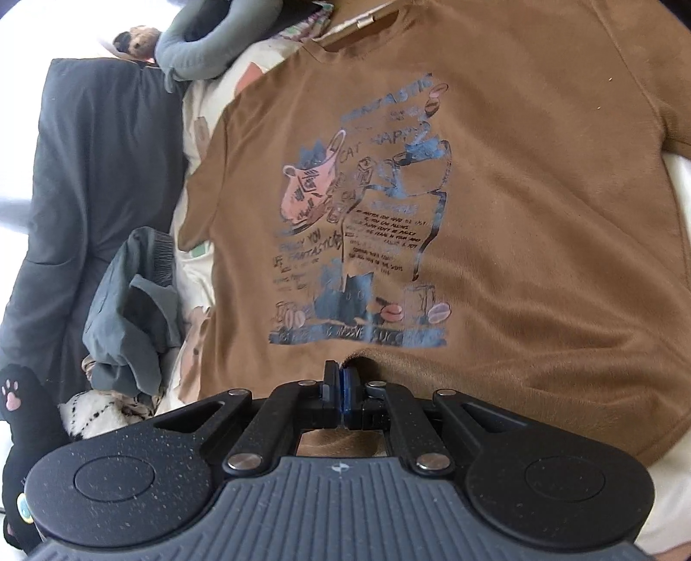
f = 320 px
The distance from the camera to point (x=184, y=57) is 16.2 inches.
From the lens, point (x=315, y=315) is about 11.2 inches away.
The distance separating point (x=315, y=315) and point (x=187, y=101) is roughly 23.0 inches.
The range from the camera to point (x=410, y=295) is 8.8 inches.
